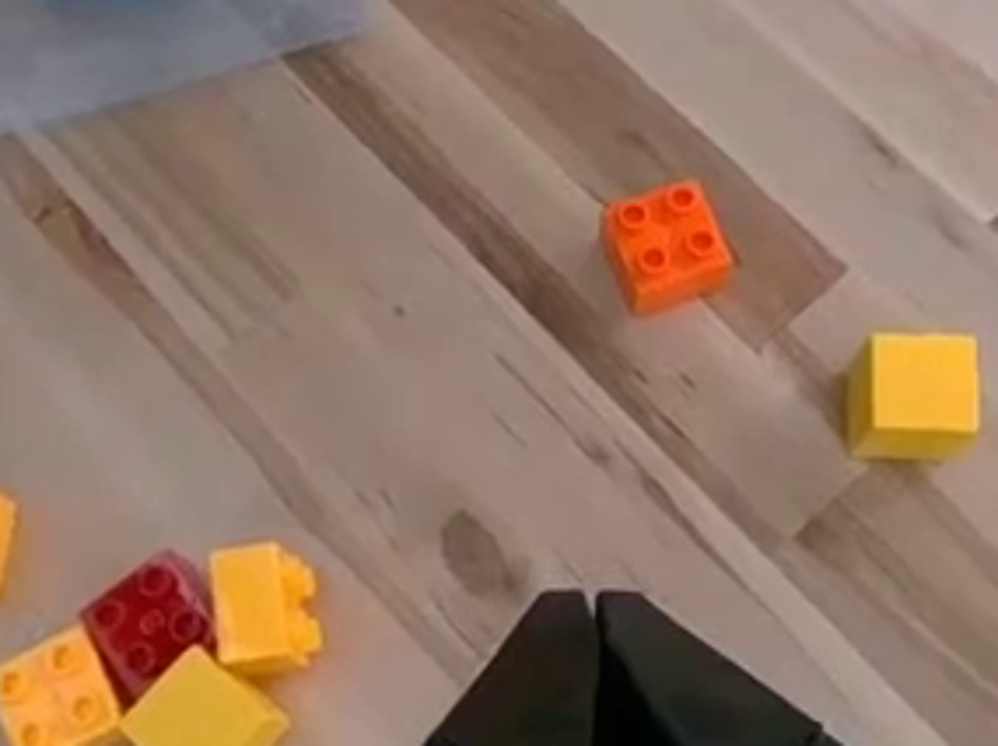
1. I'm trying to tell which is farther from the camera, the small orange four-stud plastic block near (x=670, y=253) or the yellow block near (x=204, y=723). Answer in a sentence.
My answer is the small orange four-stud plastic block.
2. Do you know how wide the yellow cube near (x=912, y=383) is (cm)? Answer in a sentence.
My estimate is 3.5 cm.
3. How far should the jaws open to grab the small orange four-stud plastic block near (x=670, y=253) (cm)? Answer in a sentence.
My estimate is 3.4 cm.
